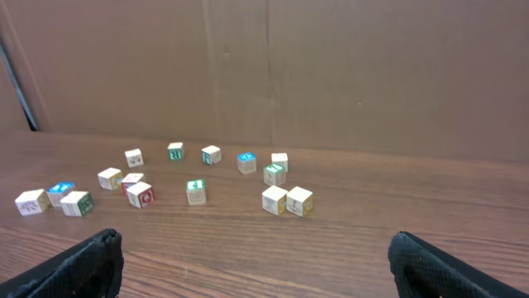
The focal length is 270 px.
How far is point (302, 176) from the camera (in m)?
0.512
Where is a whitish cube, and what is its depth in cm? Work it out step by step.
Pixel: (78, 202)
Endpoints: (77, 191), (77, 215)
Apparent size = 215 − 191 = 24 px
Physical size ≈ 3.9 cm
Depth = focal length × physical size / apparent size = 270 × 3.9 / 24 = 43.9 cm
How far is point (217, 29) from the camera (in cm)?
58.8
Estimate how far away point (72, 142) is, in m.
0.757
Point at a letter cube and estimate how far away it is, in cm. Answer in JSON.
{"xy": [58, 191], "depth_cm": 45.0}
